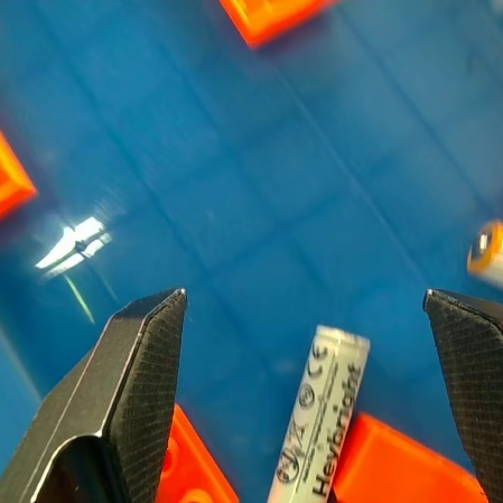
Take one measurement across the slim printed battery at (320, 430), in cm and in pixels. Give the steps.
True span ≈ 1.4 cm
Endpoints: (290, 422), (344, 437)
Span in pixels = √((344 - 290)² + (437 - 422)²) = 56 px
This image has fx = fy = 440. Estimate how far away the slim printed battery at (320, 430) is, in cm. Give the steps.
Depth = focal length × true span / span in pixels = 440 × 1.4 / 56 = 11.0 cm
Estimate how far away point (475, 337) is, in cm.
8.1
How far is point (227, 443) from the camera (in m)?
0.124
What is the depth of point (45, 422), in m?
0.061
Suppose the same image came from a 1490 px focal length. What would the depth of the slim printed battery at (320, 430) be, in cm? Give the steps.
Depth = focal length × true span / span in pixels = 1490 × 1.4 / 56 = 37.2 cm
